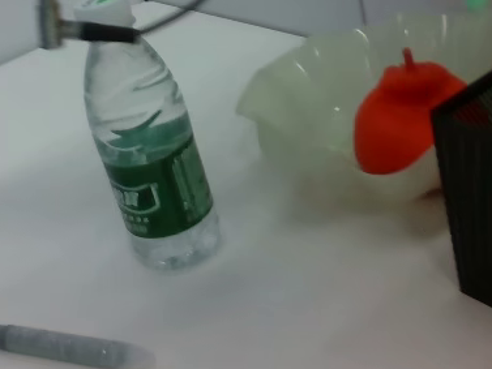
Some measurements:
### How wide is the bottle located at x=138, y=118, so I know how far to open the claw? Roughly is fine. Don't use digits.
Fifty-seven millimetres

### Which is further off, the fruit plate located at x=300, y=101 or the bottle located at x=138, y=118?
The fruit plate

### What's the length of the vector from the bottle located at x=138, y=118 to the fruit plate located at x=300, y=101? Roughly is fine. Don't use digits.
One hundred eighty-one millimetres

